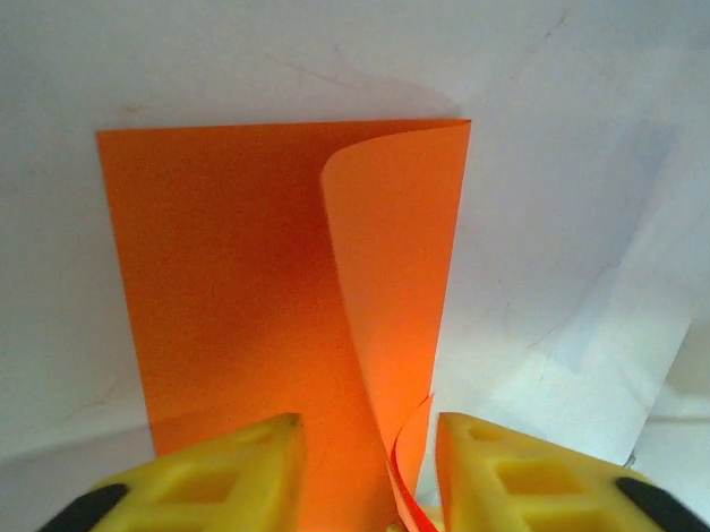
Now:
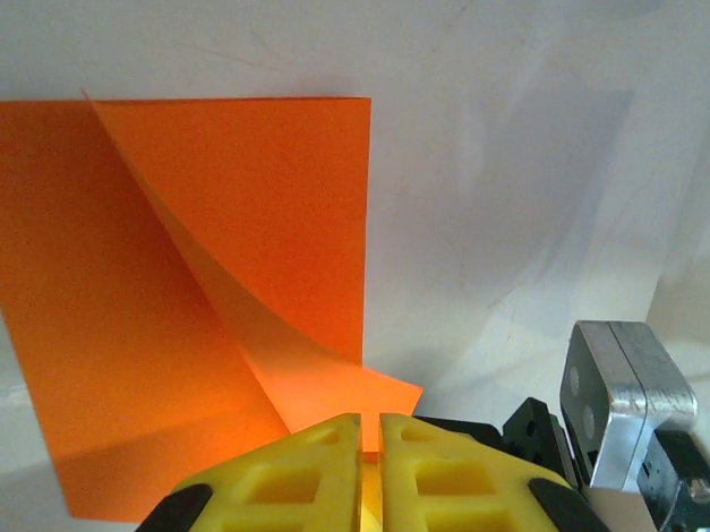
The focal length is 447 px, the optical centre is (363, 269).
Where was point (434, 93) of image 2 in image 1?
[506, 122]
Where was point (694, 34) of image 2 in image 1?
out of view
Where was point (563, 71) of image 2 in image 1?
[633, 107]
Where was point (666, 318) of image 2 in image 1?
[693, 364]
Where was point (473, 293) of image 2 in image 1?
[515, 333]
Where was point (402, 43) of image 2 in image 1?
[482, 67]
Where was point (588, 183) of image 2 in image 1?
[639, 224]
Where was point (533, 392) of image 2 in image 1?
[557, 434]
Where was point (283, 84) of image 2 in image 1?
[357, 102]
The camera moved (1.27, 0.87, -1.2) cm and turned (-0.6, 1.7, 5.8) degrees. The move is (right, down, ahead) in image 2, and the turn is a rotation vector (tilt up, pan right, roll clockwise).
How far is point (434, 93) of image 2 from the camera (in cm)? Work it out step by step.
In image 1: (506, 122)
Lens distortion: small
With the camera's turn undone = (506, 122) rotated by (0.6, -1.7, -5.8) degrees = (476, 105)
Disparity in x = 476 - 434 = 42 px
Pixels from centre = 476 - 363 = 113 px
Depth = (focal length * move right - pixels from centre * move ahead) / disparity = (447 * 1.27 - 113 * (-1.2)) / 42 = (567.69 - (-135.6)) / 42 = 703.29 / 42 = 16.7 cm
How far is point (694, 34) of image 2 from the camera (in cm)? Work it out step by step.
In image 1: out of view, so can't triangulate
Estimated depth: about 39.0 cm
